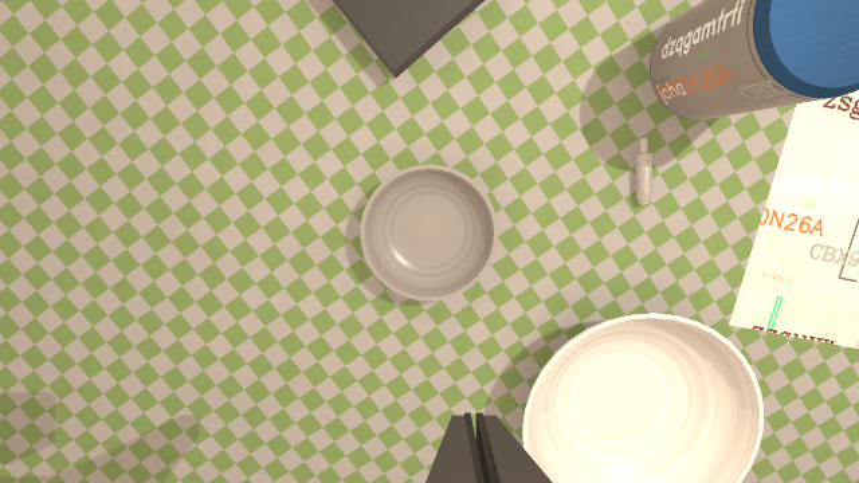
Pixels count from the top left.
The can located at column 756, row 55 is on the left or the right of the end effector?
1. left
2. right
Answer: 2
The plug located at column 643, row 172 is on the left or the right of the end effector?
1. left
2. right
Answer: 2
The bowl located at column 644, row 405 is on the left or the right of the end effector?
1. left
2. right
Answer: 2
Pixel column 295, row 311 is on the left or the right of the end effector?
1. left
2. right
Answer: 1
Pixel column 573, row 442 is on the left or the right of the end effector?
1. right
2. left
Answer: 1
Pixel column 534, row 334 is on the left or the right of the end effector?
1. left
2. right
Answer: 2
